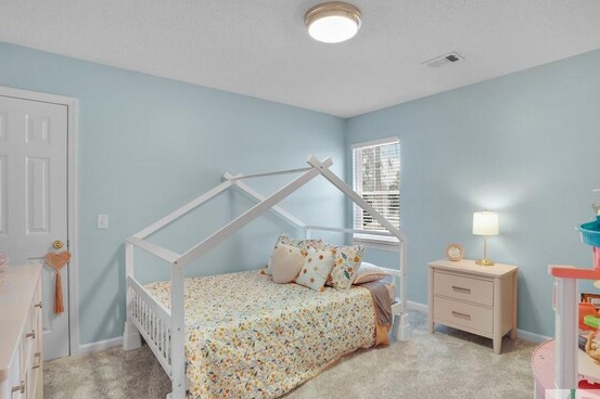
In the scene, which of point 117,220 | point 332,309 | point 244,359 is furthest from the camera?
point 117,220

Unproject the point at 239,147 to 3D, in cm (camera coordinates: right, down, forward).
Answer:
(-62, -53, 349)

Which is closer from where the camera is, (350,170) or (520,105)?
(520,105)

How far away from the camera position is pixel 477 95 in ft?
10.3

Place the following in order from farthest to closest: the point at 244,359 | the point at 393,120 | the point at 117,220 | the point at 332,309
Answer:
the point at 393,120
the point at 117,220
the point at 332,309
the point at 244,359

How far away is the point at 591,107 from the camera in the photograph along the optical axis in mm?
2477

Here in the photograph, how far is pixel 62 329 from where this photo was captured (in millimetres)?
2611

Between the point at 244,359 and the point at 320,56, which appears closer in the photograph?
the point at 244,359

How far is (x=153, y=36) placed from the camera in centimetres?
231

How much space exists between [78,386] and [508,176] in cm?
366

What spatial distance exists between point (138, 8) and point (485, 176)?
3.02m

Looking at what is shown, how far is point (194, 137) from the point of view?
3222mm

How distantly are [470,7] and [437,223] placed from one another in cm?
211

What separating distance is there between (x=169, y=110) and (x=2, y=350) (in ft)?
8.26

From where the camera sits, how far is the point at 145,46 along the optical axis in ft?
8.06

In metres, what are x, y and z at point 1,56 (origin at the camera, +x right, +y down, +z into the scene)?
(-2.08, -1.00, 2.42)

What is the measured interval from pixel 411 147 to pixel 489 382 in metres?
2.34

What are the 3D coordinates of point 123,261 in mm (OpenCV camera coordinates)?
(-1482, 526, 2850)

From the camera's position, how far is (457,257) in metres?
3.06

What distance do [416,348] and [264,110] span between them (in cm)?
274

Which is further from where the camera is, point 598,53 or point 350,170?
point 350,170

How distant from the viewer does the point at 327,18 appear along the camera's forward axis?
195 centimetres

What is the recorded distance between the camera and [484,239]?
9.99 feet
